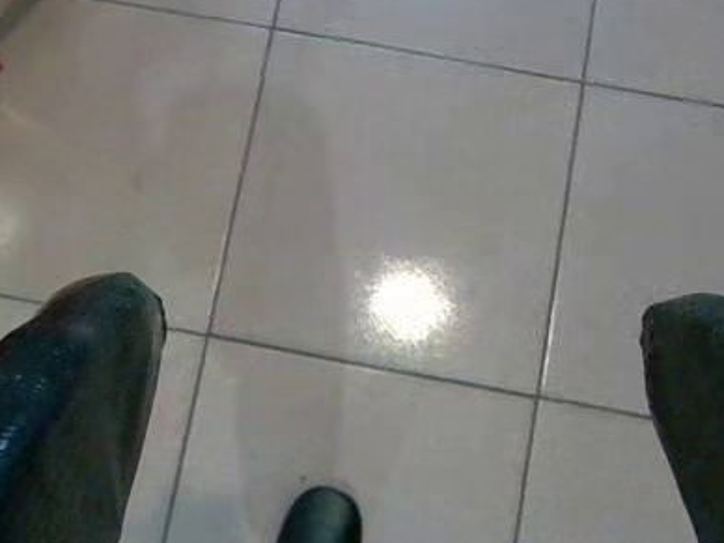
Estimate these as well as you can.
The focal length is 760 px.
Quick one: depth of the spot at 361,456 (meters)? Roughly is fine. Approximately 0.64m.
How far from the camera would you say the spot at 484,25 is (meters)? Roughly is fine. About 0.72m from the camera.
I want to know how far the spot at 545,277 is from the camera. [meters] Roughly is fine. Roughly 0.68m from the viewpoint.
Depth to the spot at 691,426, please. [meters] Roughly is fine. It's 0.09m away.
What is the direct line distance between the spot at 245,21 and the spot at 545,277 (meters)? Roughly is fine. 0.36m or so.
